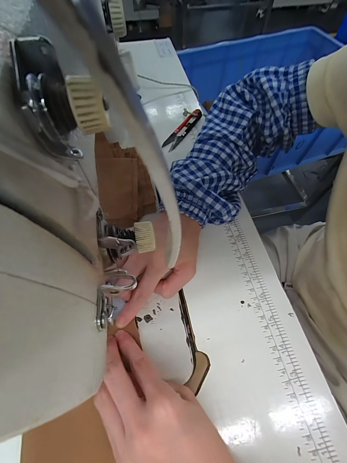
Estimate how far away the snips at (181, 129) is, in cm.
36.1
